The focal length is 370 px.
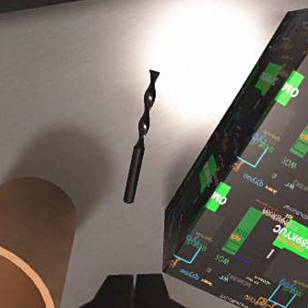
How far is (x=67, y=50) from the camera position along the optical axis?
0.194 metres

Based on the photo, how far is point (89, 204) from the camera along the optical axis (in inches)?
8.71

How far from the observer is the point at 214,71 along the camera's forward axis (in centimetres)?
19.3

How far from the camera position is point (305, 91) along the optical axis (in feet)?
0.439

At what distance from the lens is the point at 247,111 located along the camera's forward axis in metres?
0.161

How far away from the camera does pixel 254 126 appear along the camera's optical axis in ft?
0.469

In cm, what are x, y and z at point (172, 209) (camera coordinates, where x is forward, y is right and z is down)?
(20.3, 1.0, 3.1)

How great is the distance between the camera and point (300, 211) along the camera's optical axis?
15.0cm

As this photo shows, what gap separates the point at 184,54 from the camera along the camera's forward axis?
191 millimetres

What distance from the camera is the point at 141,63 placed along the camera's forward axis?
0.194 meters
